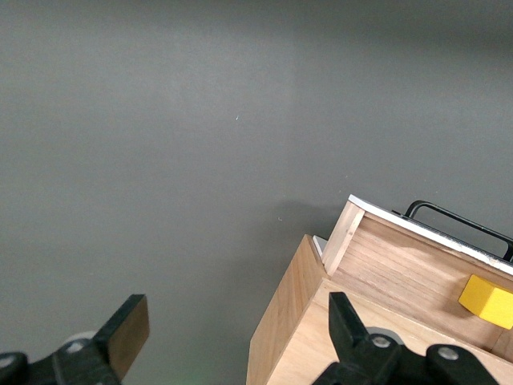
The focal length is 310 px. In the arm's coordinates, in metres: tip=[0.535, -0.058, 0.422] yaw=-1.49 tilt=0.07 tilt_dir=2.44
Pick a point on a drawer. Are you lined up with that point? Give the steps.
Drawer: at (416, 257)
Where the gripper would land: (265, 197)
Error right in the picture ~ 0.232 m
Error up in the picture ~ -0.079 m
Picture right, in the arm's axes = (cos(yaw), sin(yaw)) = (cos(-1.49), sin(-1.49)) = (0.081, -0.997)
Picture up, in the arm's axes = (-sin(yaw), cos(yaw)) = (0.997, 0.081)
Move = error right * picture right + error up * picture up = 0.232 * (0.081, -0.997) + (-0.079) * (0.997, 0.081) = (-0.060, -0.238) m
New position = tip + move = (0.535, -0.058) + (-0.060, -0.238) = (0.475, -0.296) m
Distance to move = sqrt((-0.060)**2 + (-0.238)**2) = 0.245 m
Lined up (within 0.02 m)? 0.245 >= 0.02, so no
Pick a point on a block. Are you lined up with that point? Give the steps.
Block: at (488, 301)
Where the gripper would land: (265, 197)
Error right in the picture ~ 0.314 m
Error up in the picture ~ -0.127 m
Picture right, in the arm's axes = (cos(yaw), sin(yaw)) = (cos(-1.49), sin(-1.49)) = (0.081, -0.997)
Picture up, in the arm's axes = (-sin(yaw), cos(yaw)) = (0.997, 0.081)
Move = error right * picture right + error up * picture up = 0.314 * (0.081, -0.997) + (-0.127) * (0.997, 0.081) = (-0.101, -0.323) m
New position = tip + move = (0.535, -0.058) + (-0.101, -0.323) = (0.434, -0.381) m
Distance to move = sqrt((-0.101)**2 + (-0.323)**2) = 0.338 m
Lined up (within 0.02 m)? 0.338 >= 0.02, so no
